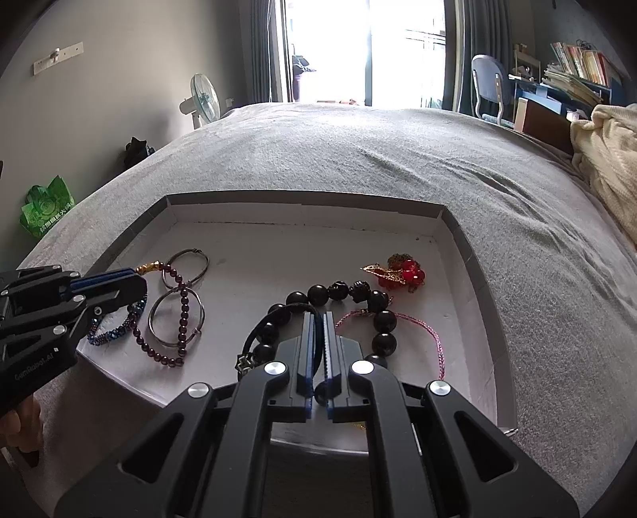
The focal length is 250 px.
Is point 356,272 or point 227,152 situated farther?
point 227,152

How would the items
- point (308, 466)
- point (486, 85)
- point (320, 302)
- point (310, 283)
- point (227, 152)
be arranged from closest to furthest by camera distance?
point (308, 466) < point (320, 302) < point (310, 283) < point (227, 152) < point (486, 85)

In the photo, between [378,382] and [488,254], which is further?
[488,254]

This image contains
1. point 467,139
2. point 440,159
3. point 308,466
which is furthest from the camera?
point 467,139

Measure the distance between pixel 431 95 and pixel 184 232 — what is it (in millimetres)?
2612

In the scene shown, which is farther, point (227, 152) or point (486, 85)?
point (486, 85)

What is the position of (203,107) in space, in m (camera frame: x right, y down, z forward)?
(-0.775, -1.062, 1.322)

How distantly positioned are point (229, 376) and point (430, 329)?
0.419 feet

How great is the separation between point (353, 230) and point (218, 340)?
0.149m

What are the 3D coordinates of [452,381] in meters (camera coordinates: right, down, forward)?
(0.081, 0.072, 0.117)

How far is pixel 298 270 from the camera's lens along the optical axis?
7.50 inches

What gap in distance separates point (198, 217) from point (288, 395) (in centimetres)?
22.9

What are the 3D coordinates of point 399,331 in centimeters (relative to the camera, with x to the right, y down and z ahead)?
(5.4, 4.5, 14.7)

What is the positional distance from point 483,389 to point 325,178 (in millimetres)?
297

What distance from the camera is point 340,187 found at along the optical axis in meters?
0.300

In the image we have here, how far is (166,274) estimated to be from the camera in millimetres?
188

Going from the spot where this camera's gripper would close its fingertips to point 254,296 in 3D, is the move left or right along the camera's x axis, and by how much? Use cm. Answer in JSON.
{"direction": "left", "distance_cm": 4.5}

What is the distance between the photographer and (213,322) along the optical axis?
155 millimetres

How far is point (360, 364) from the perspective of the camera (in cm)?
7.9

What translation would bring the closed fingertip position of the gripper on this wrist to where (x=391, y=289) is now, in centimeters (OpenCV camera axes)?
(5.4, -1.6, 4.3)

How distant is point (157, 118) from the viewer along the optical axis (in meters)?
1.222

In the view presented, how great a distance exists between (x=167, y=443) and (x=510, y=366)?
0.476 ft

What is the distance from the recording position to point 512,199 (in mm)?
282

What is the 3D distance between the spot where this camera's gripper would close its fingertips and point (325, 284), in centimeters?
5.4

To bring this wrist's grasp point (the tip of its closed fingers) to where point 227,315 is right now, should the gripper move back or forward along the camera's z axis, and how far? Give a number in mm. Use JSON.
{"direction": "forward", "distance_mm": 30}

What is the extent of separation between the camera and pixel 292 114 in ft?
2.215

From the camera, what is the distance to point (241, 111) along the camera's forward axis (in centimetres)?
77.2
